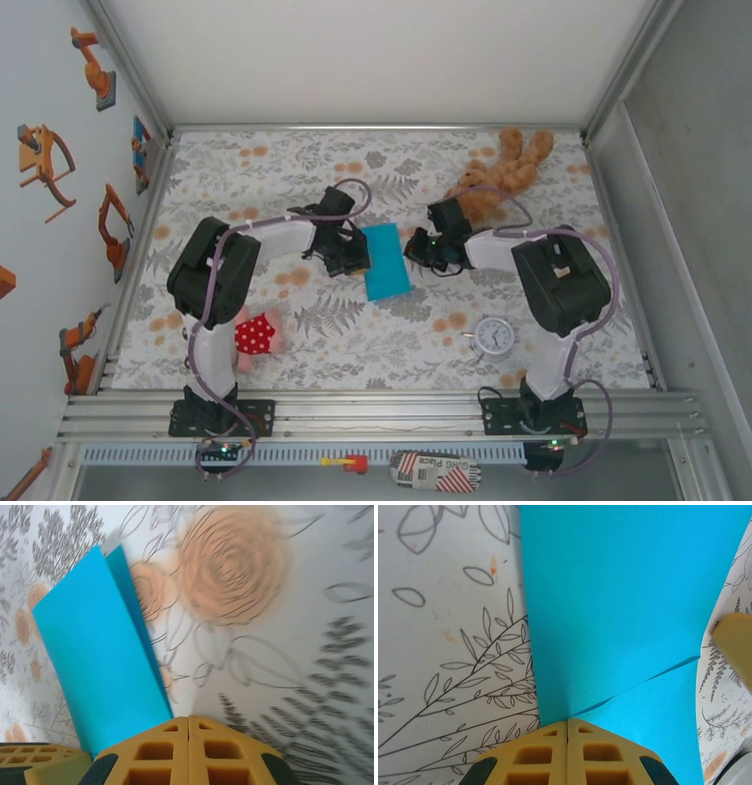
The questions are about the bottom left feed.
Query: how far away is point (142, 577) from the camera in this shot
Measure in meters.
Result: 0.099
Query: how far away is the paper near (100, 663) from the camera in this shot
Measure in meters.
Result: 0.128
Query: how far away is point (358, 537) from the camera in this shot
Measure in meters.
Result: 0.054
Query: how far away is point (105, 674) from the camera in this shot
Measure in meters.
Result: 0.127
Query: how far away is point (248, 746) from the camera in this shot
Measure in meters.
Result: 0.068
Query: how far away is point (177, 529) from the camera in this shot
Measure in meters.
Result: 0.084
